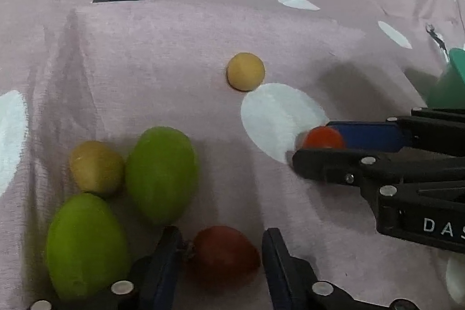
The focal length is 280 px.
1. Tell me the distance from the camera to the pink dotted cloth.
18.2 cm
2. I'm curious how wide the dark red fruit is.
2.9 cm
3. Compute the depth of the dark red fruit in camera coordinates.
10.5 cm
